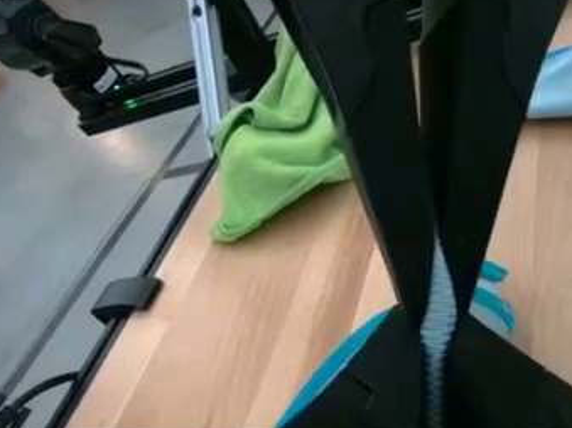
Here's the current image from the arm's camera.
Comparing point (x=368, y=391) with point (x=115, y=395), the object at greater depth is point (x=115, y=395).
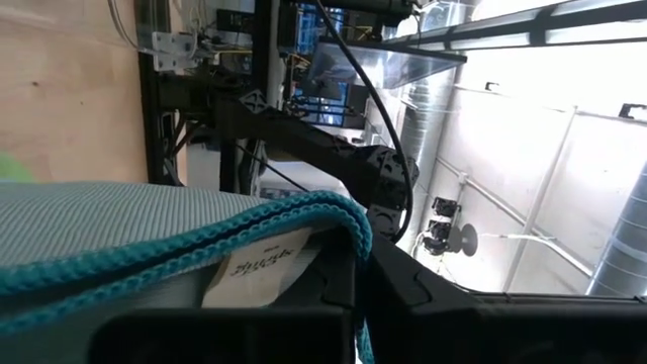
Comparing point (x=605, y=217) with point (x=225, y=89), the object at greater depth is point (x=605, y=217).
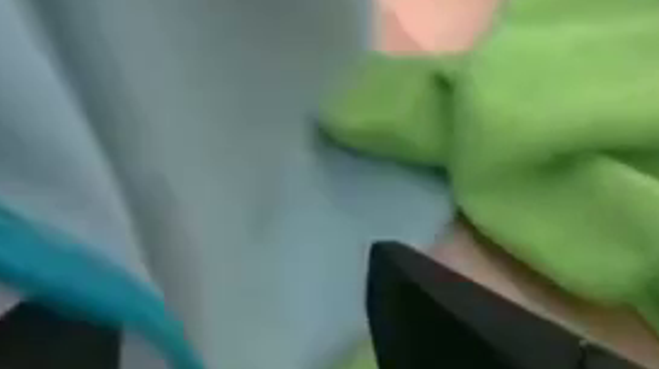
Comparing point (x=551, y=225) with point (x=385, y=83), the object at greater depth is point (x=385, y=83).
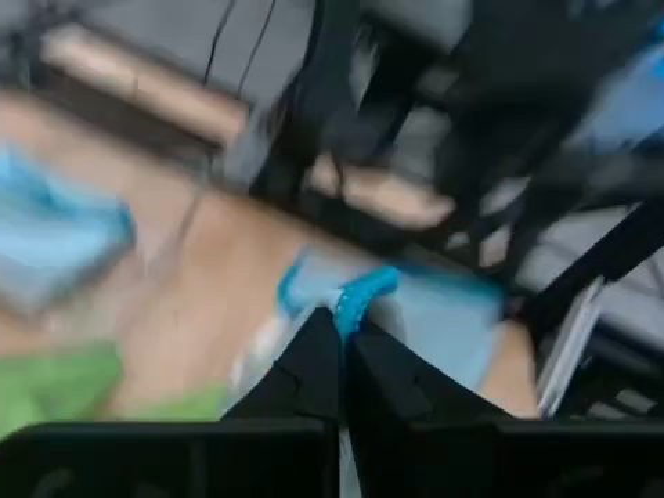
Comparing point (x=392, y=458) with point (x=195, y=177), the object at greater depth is point (x=195, y=177).
